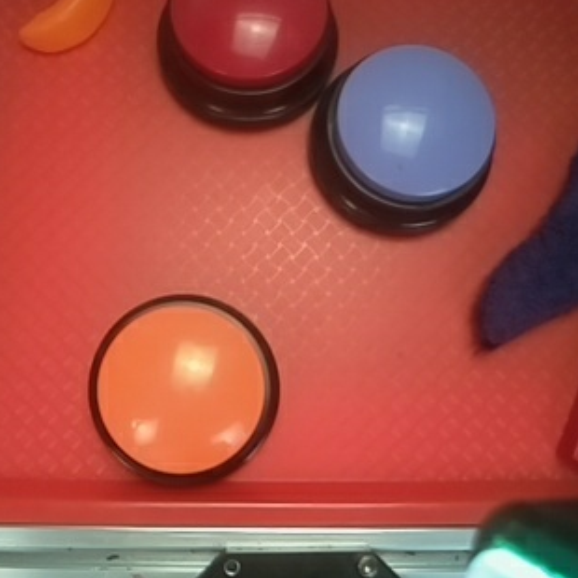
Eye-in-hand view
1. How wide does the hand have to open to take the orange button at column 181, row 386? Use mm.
78 mm.
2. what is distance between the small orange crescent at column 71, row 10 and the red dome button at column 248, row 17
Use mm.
91 mm.
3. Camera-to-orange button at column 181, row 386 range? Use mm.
258 mm.
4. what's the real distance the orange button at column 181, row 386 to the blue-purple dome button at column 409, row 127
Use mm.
151 mm.
